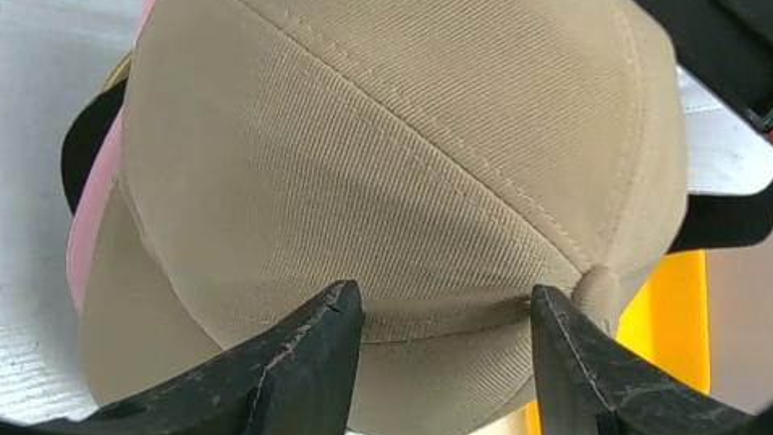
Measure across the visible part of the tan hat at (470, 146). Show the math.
True size ≈ 16.1 cm
Edges: (126, 101), (684, 175)
Size in pixels = √((684 − 126)² + (175 − 101)²) = 563 px
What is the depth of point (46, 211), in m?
0.28
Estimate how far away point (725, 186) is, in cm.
40.2
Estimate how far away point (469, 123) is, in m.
0.15
